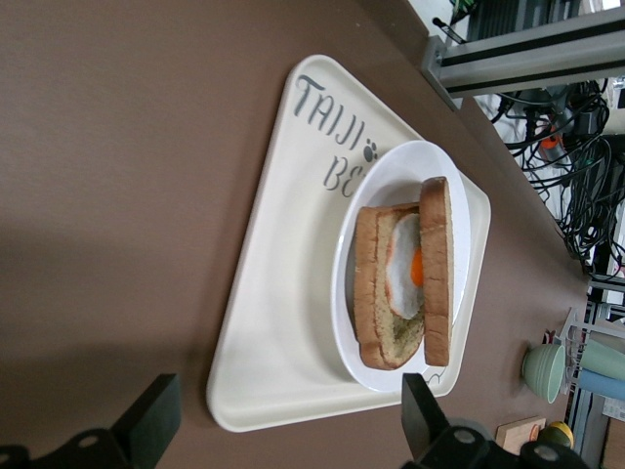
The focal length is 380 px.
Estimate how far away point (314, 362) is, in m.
0.303
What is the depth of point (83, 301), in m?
0.182
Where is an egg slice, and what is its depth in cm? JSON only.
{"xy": [404, 271], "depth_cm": 31.2}
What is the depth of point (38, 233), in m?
0.166
